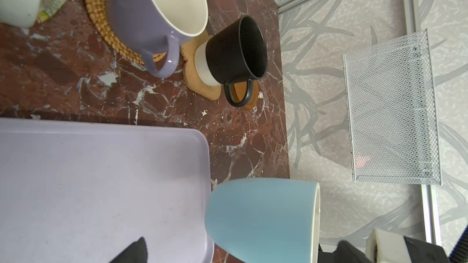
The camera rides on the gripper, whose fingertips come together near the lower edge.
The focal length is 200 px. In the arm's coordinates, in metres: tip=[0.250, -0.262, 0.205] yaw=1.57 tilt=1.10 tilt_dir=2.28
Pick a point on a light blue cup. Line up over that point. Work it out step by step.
Light blue cup: pixel (255, 207)
Going straight down, the gripper lands at: (82, 212)
Error right in the image: about 0.071 m
Error up in the image: about 0.008 m
Image right, in the arm's axes = (cos(yaw), sin(yaw)) = (cos(1.57), sin(1.57)) = (0.001, 1.000)
Image up, in the arm's axes = (-sin(yaw), cos(yaw)) = (-1.000, 0.001)
Move = error right * image right + error up * image up = 0.071 * (0.001, 1.000) + 0.008 * (-1.000, 0.001) = (-0.008, 0.071) m
Goal = tip + move = (0.250, -0.262) + (-0.008, 0.071) = (0.242, -0.191) m
Distance to move = sqrt((-0.008)^2 + 0.071^2) = 0.071 m
Lined up before the move (within 0.02 m)? 0.071 >= 0.02, so no
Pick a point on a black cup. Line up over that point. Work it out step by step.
Black cup: pixel (236, 56)
Going straight down, the gripper lands at: (82, 212)
Error right in the image: about 0.132 m
Error up in the image: about 0.191 m
Image right, in the arm's axes = (cos(yaw), sin(yaw)) = (cos(1.57), sin(1.57)) = (0.001, 1.000)
Image up, in the arm's axes = (-sin(yaw), cos(yaw)) = (-1.000, 0.001)
Move = error right * image right + error up * image up = 0.132 * (0.001, 1.000) + 0.191 * (-1.000, 0.001) = (-0.191, 0.132) m
Goal = tip + move = (0.250, -0.262) + (-0.191, 0.132) = (0.059, -0.130) m
Distance to move = sqrt((-0.191)^2 + 0.132^2) = 0.232 m
Lined up before the move (within 0.02 m)? 0.232 >= 0.02, so no
